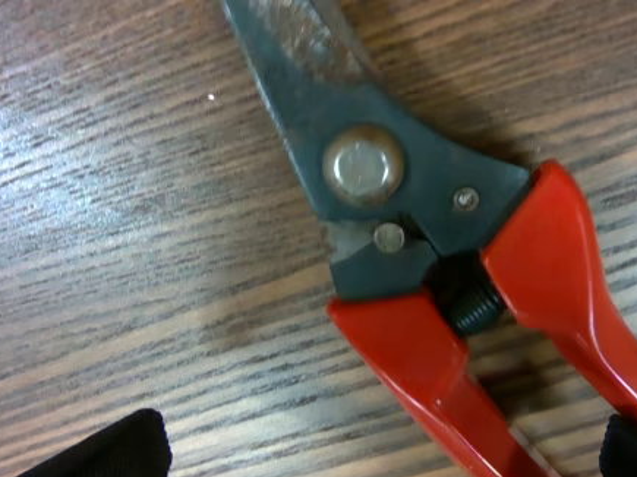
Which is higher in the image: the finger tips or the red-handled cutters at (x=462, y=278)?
The red-handled cutters at (x=462, y=278).
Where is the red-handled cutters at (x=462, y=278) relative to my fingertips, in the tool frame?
0.015 meters to the right, 0.030 meters up and 0.010 meters forward.
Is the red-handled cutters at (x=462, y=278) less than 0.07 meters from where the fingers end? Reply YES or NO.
YES.
